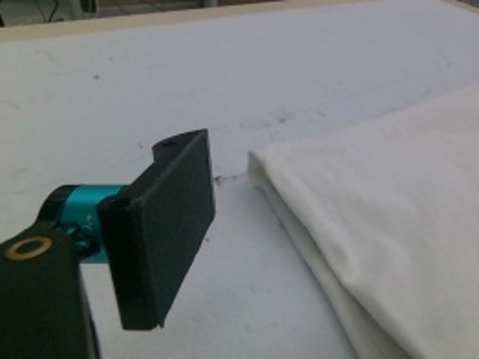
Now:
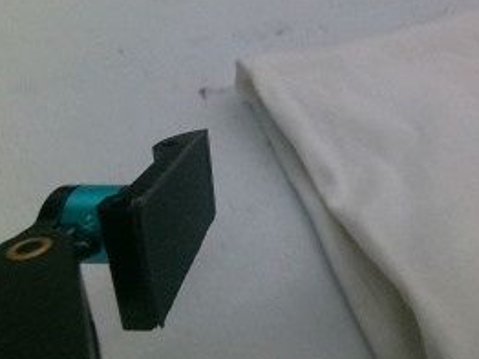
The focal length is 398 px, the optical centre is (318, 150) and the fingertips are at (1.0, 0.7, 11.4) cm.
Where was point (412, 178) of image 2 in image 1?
[416, 252]
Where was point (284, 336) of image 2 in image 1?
out of view
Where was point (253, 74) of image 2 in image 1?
[264, 162]
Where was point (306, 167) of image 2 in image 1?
[319, 247]
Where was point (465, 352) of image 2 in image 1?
out of view
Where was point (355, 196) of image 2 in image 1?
[366, 272]
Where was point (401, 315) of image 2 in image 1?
out of view
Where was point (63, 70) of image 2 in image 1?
[88, 166]
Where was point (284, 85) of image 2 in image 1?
[293, 171]
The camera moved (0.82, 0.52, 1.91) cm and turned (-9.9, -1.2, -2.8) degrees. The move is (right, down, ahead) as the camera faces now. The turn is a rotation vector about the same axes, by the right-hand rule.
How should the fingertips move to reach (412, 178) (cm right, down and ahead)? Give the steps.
In image 1: (416, 252)
Lens distortion: small
Corrected for the turn = (416, 252) rotated by (9.9, 1.2, 2.8) degrees = (419, 186)
Disparity in y = 186 − 178 = 8 px, too small to triangulate
Depth by eye ≈ 18.6 cm
Right of the camera = (x − centre x) × depth / focal length = (412 − 318) × 18.6 / 398 = 4.4 cm
Down from the camera = (y − centre y) × depth / focal length = (178 − 150) × 18.6 / 398 = 1.3 cm
From the fingertips = (right, down, depth) − fingertips = (4.4, 1.3, 18.6) − (1.0, 0.7, 11.4) = (3.4, 0.6, 7.2) cm
Between the fingers? no
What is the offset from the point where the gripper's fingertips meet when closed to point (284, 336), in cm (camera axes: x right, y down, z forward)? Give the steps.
In image 1: out of view, so can't triangulate
Depth by eye ≈ 13.0 cm
Right of the camera = (x − centre x) × depth / focal length = (284 − 318) × 13.0 / 398 = -1.1 cm
Down from the camera = (y − centre y) × depth / focal length = (336 − 150) × 13.0 / 398 = 6.1 cm
From the fingertips = (right, down, depth) − fingertips = (-1.1, 6.1, 13.0) − (1.0, 0.7, 11.4) = (-2.1, 5.4, 1.6) cm
Between the fingers? no
